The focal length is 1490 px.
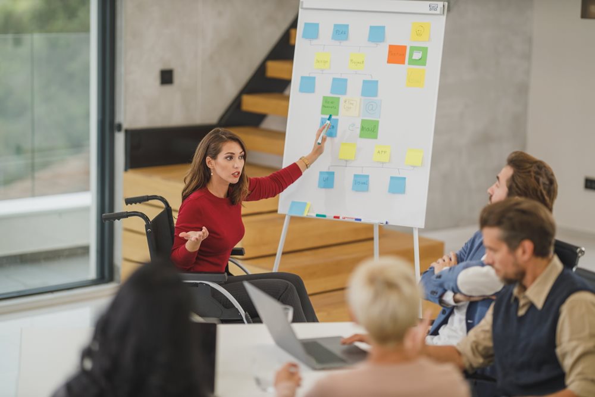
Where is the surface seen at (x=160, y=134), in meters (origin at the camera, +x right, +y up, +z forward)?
(-0.93, 0.43, 10.11)

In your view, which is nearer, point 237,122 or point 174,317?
point 174,317

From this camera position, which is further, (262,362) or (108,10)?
(108,10)

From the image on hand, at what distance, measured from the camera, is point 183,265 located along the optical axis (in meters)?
6.08

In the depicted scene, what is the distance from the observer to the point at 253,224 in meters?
8.87

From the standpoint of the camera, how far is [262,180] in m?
6.92

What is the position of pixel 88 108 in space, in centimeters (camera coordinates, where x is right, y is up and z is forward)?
(-136, 59, 971)

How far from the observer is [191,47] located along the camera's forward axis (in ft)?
33.6

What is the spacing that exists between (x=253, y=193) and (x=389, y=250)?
290cm

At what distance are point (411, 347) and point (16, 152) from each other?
642cm

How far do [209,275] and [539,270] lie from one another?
6.80 feet

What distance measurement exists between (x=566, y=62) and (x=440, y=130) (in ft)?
4.56

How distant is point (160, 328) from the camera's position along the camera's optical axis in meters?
2.68

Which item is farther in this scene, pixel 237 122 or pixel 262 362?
pixel 237 122

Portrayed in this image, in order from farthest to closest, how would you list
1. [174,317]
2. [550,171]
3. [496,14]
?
[496,14]
[550,171]
[174,317]

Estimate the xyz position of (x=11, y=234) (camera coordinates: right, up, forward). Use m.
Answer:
(-1.81, -0.22, 9.41)

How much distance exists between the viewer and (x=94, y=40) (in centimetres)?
960

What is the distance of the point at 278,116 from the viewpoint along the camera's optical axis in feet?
36.9

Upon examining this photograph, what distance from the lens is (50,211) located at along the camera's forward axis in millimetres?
9644

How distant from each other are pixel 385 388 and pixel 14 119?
6.57 metres

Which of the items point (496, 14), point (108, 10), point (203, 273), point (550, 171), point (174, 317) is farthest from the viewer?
point (496, 14)

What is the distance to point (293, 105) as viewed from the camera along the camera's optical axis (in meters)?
7.45

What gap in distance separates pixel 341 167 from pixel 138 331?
4658 mm
